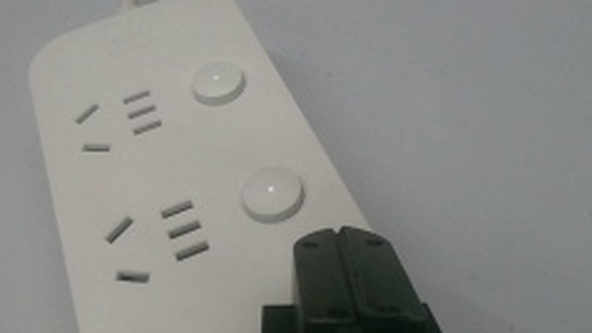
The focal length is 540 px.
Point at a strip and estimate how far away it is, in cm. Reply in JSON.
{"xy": [162, 180], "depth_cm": 13.5}
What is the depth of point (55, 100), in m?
0.153
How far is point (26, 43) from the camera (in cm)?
21.9
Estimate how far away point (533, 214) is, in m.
0.153
